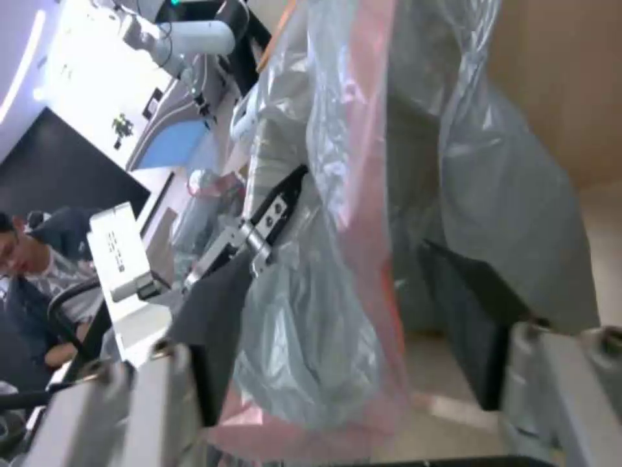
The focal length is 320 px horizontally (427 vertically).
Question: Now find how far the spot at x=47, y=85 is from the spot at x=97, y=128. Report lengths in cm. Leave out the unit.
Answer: 71.5

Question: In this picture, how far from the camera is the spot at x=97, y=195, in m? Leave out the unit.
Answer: 5.072

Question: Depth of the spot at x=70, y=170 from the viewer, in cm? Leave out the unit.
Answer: 488.4

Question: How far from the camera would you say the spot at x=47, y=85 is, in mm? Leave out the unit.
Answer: 4621

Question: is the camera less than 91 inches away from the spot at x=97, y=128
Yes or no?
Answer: No

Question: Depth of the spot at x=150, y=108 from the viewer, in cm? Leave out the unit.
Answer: 520.9

